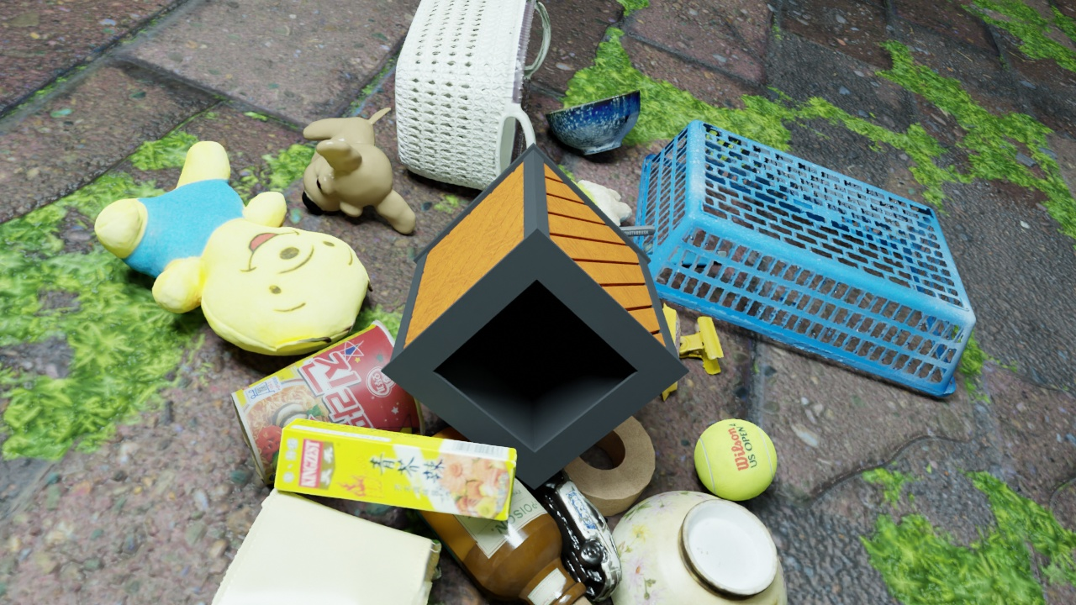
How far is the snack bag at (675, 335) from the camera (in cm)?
71.9
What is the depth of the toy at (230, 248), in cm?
62.4
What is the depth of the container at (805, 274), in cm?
84.1
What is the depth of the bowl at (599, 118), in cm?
91.7
